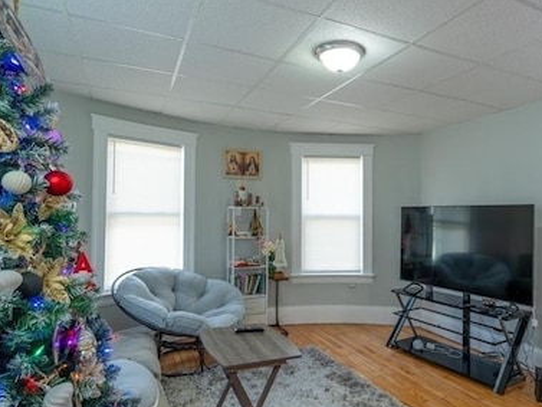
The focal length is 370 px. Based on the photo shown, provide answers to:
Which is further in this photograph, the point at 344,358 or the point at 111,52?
the point at 344,358

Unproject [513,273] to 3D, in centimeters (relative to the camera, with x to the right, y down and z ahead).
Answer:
(202, 59, 285)

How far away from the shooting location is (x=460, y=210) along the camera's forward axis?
3.37 m

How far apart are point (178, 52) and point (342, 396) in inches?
105

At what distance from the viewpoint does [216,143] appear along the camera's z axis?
14.9 ft

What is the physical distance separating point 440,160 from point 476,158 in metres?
0.54

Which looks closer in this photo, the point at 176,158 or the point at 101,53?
the point at 101,53

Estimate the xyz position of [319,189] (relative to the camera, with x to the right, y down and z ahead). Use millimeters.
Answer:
(655, -181, 4766)

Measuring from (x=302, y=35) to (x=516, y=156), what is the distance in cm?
243

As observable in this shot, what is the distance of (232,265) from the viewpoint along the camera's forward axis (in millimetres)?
4364

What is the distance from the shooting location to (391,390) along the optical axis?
9.16 ft

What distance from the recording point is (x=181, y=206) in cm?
434

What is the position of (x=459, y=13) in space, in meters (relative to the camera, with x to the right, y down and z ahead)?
(0.98, -0.98, 1.85)

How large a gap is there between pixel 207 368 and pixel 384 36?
298 cm

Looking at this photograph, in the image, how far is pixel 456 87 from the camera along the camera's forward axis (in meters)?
2.87

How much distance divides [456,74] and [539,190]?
4.57ft

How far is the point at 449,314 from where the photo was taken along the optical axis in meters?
3.82

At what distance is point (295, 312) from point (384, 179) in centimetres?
204

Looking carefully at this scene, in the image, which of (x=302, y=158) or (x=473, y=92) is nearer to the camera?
(x=473, y=92)

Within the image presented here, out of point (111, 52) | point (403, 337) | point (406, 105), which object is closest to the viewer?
point (111, 52)

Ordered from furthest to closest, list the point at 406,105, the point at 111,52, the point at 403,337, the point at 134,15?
the point at 403,337
the point at 406,105
the point at 111,52
the point at 134,15

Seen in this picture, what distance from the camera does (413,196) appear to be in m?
4.62

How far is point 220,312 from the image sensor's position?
3.63 meters
